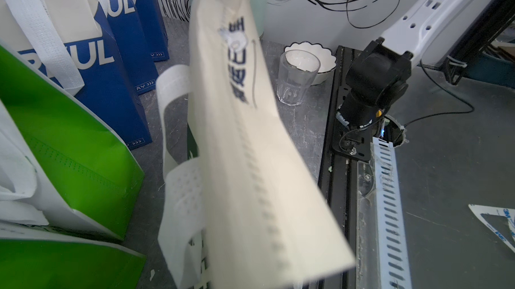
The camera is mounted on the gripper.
sideways and up-down TCP shift to the bag at (x=31, y=265) (millimetres; count right and down as positive) ... (-139, 42)
gripper advance to level with the bag at (x=31, y=265) (millimetres) ... 14
